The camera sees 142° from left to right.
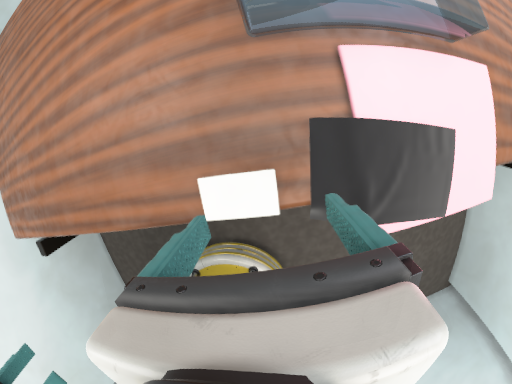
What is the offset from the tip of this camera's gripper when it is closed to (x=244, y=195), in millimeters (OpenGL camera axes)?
(-23, 19, -74)

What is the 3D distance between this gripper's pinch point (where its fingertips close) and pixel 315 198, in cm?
9.7

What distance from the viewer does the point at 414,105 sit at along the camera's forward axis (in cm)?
19.7

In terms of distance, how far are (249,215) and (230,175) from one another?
5.7cm

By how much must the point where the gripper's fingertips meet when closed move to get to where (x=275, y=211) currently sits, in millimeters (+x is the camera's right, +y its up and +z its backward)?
(16, -2, -76)

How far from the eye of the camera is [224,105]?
232 millimetres

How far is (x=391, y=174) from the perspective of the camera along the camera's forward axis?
0.741 ft

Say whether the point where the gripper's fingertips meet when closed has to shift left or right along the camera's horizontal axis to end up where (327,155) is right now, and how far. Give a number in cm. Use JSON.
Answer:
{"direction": "right", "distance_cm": 7.8}

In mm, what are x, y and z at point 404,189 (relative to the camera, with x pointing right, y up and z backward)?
(202, 3, -230)

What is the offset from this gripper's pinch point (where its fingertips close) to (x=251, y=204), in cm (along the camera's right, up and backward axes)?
(-1.5, 0.7, -7.6)

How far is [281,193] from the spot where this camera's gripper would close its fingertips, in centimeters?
7.9

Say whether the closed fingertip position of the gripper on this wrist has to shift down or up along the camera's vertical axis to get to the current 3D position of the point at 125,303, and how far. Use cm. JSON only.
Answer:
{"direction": "down", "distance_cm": 2.0}

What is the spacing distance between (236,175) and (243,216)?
2.15 inches

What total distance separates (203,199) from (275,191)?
0.309ft

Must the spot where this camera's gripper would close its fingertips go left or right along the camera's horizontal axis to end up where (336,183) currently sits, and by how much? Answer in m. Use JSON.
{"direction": "right", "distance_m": 0.093}

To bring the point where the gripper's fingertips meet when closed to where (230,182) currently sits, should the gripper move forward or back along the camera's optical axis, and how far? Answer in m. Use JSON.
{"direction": "forward", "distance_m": 0.070}

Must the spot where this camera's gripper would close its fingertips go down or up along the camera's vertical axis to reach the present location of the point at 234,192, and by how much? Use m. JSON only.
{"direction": "up", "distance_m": 0.022}

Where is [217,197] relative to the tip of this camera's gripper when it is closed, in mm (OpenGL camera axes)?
(-58, 16, -78)

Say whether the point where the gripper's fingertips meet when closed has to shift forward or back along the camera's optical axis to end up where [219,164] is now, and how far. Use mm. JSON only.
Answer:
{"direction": "forward", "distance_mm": 69}

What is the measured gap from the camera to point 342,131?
0.224 m
